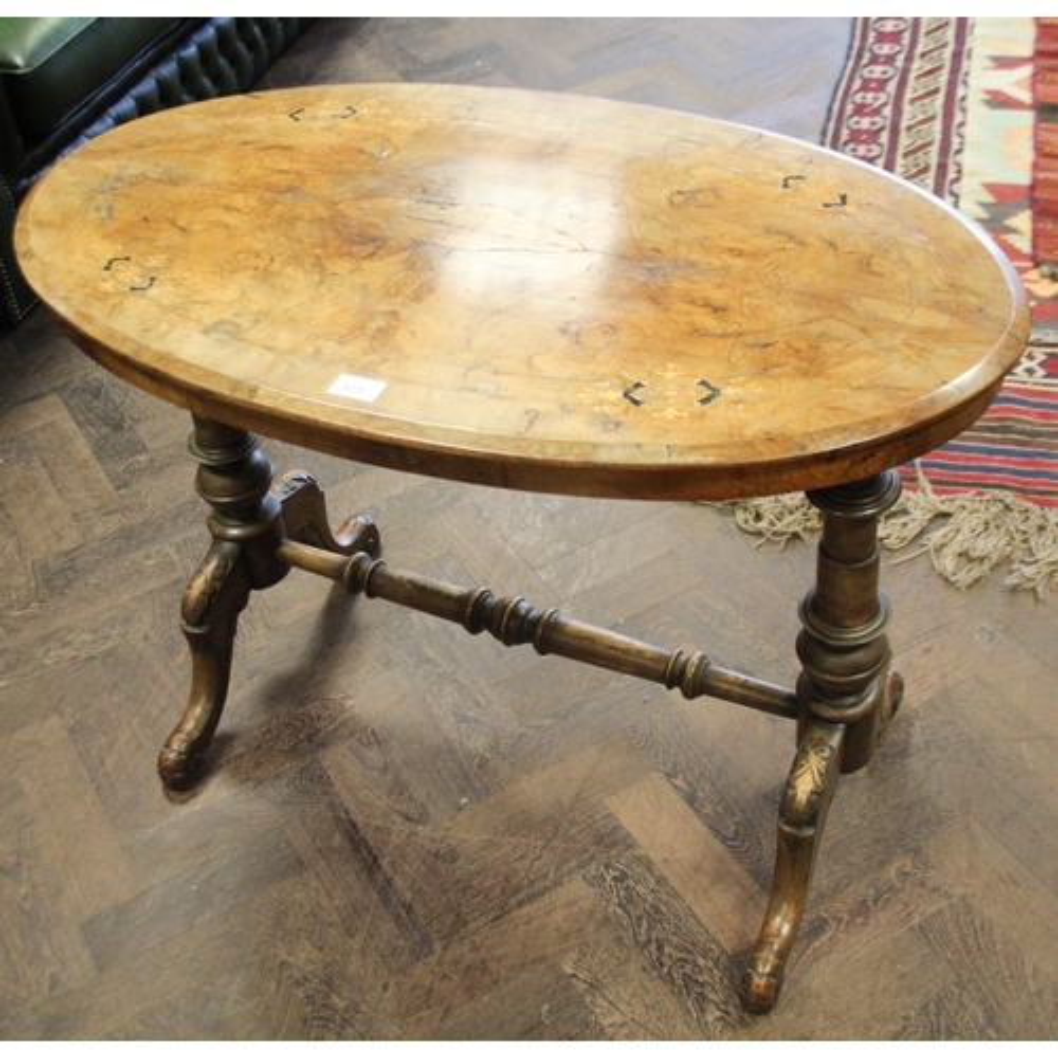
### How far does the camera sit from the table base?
around 1.99 m

